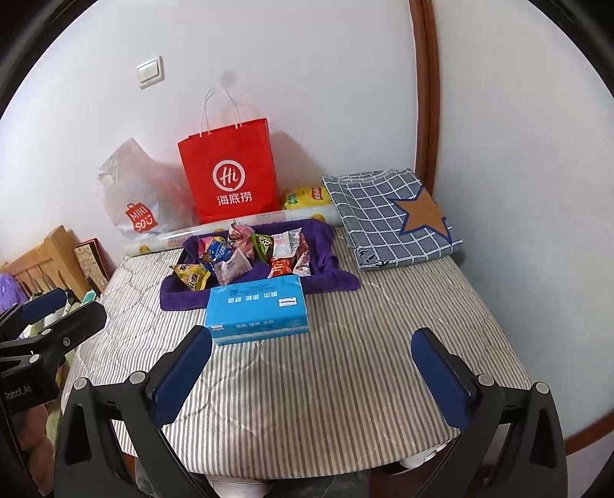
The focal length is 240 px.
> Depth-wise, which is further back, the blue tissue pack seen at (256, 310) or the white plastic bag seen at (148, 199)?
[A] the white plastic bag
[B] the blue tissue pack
[A] the white plastic bag
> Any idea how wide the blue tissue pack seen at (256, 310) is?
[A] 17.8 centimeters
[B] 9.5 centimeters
[B] 9.5 centimeters
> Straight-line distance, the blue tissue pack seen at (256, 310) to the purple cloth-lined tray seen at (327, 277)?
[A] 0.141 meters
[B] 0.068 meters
[A] 0.141 meters
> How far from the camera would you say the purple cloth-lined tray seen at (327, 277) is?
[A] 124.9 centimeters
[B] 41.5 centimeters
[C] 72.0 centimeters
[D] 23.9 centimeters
[B] 41.5 centimeters
